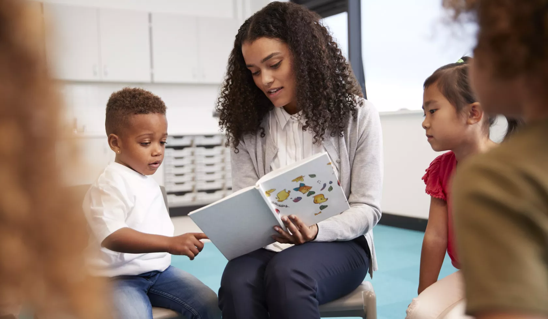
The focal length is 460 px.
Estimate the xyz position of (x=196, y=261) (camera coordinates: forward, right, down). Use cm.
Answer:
(308, -52, 68)

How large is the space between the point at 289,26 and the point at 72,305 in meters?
1.28

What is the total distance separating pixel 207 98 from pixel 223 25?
0.84m

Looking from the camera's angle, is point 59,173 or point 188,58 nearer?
point 59,173

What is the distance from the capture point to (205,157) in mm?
4688

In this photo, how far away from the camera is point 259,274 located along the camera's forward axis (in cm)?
117

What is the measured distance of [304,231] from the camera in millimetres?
1180

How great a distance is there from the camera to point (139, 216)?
1.21m

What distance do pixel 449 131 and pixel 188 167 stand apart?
11.9ft

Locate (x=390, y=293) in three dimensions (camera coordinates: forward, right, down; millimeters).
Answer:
(2250, 571, 656)

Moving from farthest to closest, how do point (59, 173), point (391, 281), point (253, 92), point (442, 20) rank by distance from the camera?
1. point (391, 281)
2. point (253, 92)
3. point (442, 20)
4. point (59, 173)

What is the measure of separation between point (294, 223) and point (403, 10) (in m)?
3.04

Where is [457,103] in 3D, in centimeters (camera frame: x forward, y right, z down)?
(127, 51, -15)

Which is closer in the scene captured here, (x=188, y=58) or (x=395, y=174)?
(x=395, y=174)

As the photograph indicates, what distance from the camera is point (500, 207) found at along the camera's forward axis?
0.37 m

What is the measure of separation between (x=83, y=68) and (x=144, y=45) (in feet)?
2.10

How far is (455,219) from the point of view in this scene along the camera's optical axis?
0.42m

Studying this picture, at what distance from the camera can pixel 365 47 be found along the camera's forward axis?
13.9 feet

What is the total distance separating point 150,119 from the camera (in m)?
1.31

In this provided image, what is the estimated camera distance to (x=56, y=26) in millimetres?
242

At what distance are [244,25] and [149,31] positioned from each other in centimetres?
354

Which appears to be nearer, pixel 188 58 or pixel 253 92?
pixel 253 92

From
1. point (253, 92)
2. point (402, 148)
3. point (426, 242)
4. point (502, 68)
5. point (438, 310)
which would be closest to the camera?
point (502, 68)
